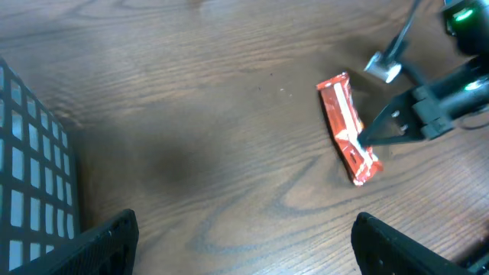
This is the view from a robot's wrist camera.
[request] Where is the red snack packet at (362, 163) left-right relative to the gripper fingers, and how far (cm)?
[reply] 17.0 cm right
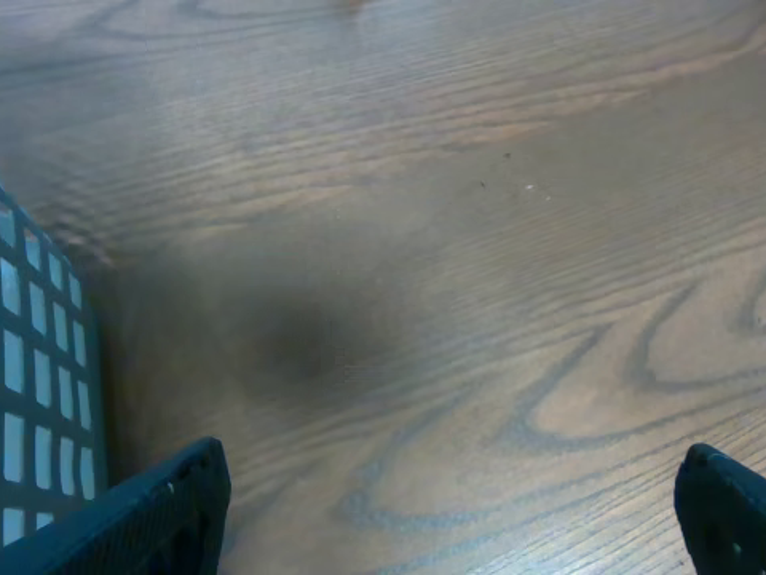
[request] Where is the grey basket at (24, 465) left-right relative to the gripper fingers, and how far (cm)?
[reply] 16.7 cm left
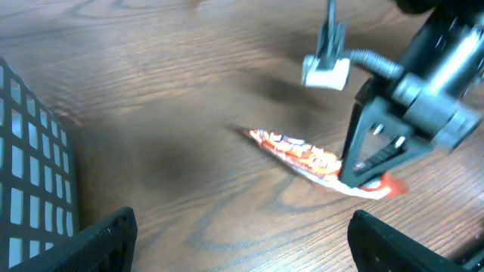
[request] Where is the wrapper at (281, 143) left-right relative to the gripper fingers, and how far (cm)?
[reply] 5.3 cm right
